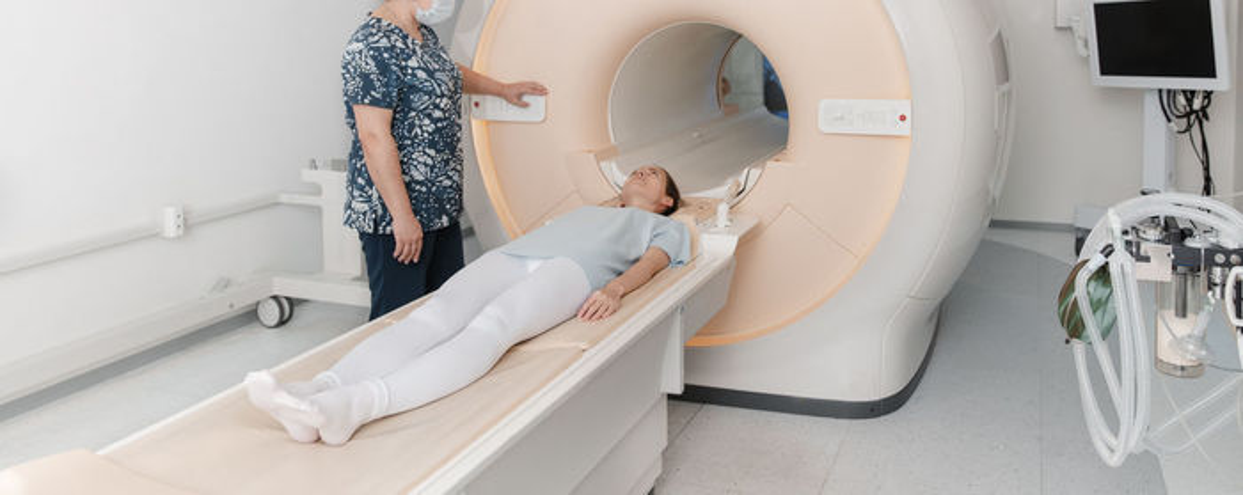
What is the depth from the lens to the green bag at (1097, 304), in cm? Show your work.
Edges: (1084, 259), (1084, 340)
Physical size parallel to the image plane ≈ 10.9 cm
Size in pixels = 340 − 259 = 81 px
Focal length ≈ 1000 px
Depth = focal length × physical size ÷ size in pixels = 1000 × 10.9 ÷ 81 = 134.6 cm
